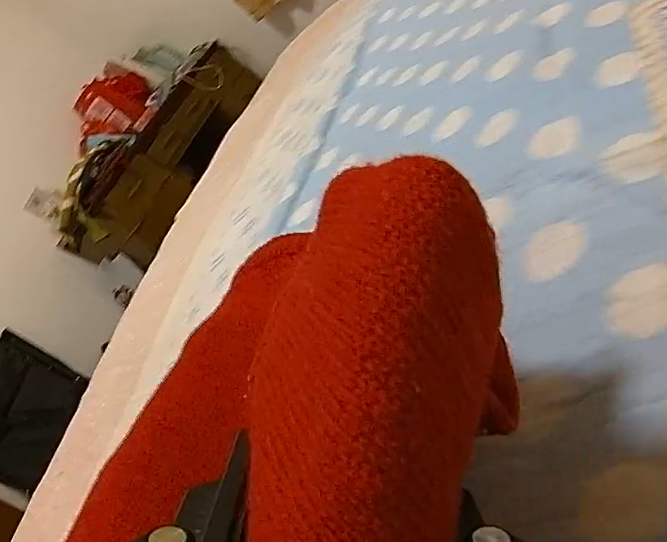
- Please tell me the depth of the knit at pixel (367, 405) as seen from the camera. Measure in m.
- 0.075 m.
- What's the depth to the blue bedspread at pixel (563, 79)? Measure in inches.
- 10.6 in.
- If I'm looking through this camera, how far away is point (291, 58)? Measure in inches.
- 44.6 in.
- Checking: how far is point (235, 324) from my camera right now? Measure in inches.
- 7.8 in.
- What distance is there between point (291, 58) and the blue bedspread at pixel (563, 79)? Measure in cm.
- 98.0 cm.
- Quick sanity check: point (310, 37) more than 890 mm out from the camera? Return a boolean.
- True
